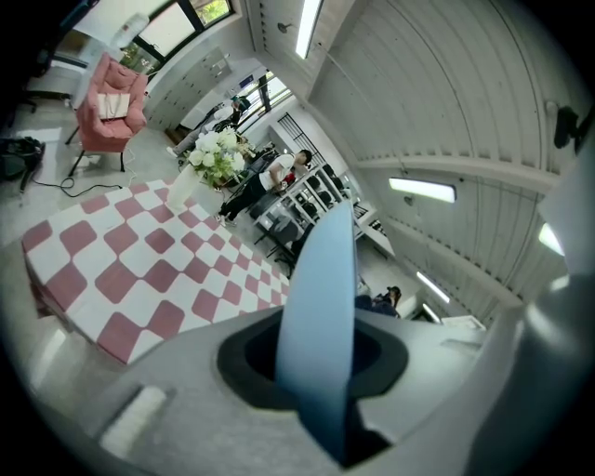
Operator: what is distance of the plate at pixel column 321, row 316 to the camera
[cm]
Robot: 7.5
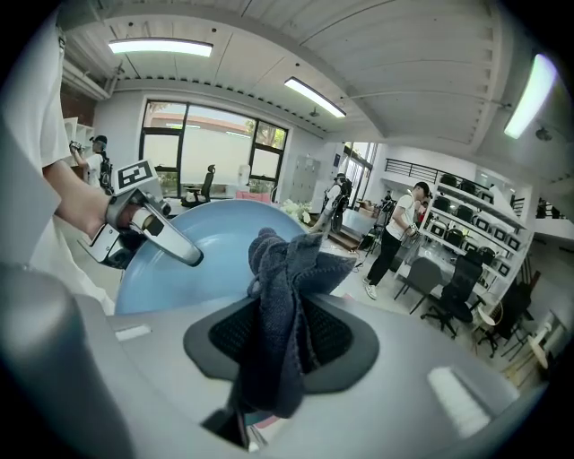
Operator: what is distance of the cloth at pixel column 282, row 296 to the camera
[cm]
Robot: 8.4
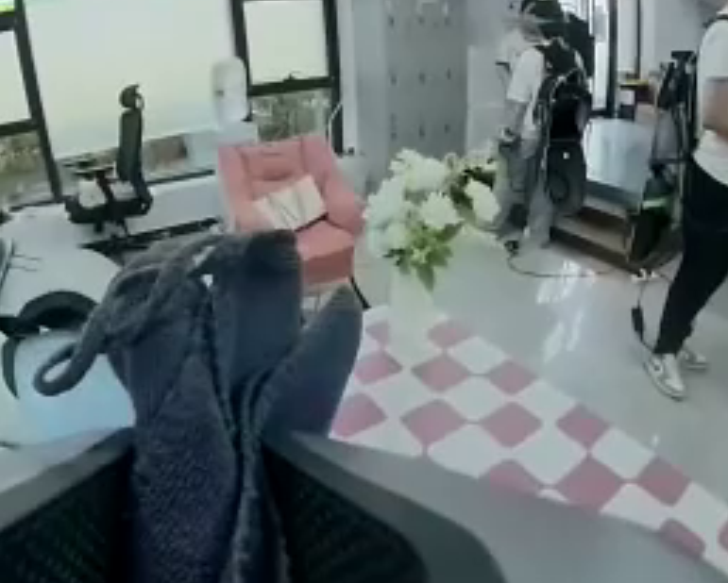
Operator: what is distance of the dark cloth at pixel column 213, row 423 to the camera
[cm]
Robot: 9.3
